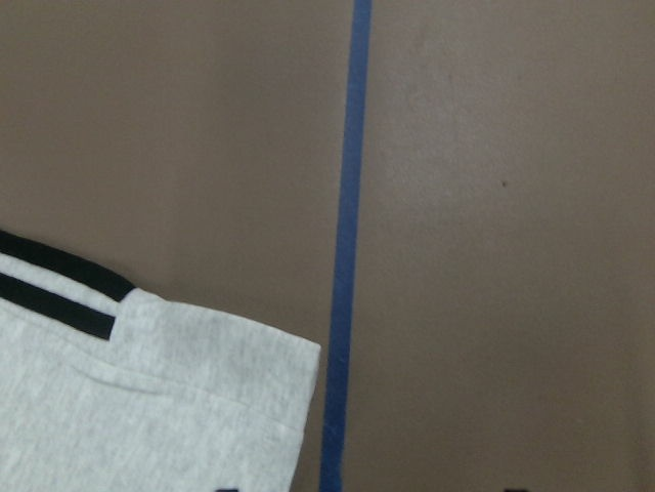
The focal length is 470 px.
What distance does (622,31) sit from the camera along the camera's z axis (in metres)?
0.251

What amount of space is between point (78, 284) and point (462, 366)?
7.49 inches

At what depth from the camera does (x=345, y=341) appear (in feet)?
0.730

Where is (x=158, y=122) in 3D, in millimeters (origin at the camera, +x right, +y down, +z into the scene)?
(-93, -67, 259)

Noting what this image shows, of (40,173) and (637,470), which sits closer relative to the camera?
(637,470)

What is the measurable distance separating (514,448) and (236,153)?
7.64 inches

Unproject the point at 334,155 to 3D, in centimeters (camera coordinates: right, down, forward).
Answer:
(0.3, -4.6, 24.7)

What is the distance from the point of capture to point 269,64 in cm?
26.3

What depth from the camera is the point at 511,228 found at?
0.755 feet

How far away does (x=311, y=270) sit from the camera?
23.3cm

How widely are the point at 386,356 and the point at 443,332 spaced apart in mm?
29

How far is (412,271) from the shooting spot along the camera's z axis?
0.229m

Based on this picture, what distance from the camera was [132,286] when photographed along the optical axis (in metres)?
0.234

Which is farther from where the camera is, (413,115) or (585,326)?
(413,115)

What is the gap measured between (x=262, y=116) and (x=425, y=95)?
0.287ft

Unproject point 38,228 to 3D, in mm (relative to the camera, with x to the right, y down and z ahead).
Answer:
(-153, -9, 248)

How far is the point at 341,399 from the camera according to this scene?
21.6 cm

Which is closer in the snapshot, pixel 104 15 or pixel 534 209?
pixel 534 209

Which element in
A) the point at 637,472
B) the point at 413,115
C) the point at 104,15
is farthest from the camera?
the point at 104,15

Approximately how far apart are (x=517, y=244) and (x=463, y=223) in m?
0.027

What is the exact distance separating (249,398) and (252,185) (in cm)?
10.5

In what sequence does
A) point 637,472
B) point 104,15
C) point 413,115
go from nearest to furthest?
point 637,472, point 413,115, point 104,15

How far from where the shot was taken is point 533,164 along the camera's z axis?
9.33 inches
